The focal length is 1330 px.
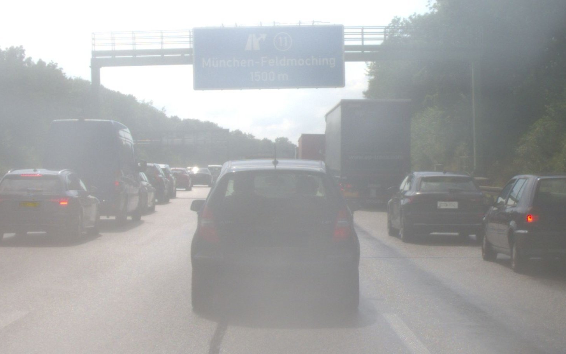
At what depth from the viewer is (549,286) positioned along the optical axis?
17.1 m

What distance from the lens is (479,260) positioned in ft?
71.7

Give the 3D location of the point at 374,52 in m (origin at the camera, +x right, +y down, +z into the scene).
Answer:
(4.81, -6.52, 70.38)

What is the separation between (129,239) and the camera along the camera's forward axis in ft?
89.8

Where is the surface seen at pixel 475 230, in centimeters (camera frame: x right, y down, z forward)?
(374, 103, 2588)

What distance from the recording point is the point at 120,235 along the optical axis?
28.7 meters

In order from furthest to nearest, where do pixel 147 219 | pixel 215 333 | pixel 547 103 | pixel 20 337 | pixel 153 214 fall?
pixel 547 103, pixel 153 214, pixel 147 219, pixel 215 333, pixel 20 337

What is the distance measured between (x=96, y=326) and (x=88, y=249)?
12.9 metres

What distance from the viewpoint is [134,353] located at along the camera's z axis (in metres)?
10.6

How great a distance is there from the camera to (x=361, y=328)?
41.2 feet

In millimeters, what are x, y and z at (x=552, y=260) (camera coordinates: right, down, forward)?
(3681, 1130, 18175)

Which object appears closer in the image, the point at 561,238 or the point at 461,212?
the point at 561,238

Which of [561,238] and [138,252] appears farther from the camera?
[138,252]

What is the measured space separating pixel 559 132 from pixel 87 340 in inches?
2154

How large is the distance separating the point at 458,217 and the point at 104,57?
155ft

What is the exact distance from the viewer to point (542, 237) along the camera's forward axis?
18.0 meters

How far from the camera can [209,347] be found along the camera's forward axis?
11.2 m

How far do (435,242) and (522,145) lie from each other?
158 feet

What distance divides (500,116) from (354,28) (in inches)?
547

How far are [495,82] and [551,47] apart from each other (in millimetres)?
9666

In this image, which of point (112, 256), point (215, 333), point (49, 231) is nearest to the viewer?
point (215, 333)

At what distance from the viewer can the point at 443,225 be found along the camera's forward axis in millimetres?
25780

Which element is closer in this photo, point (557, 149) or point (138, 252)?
point (138, 252)
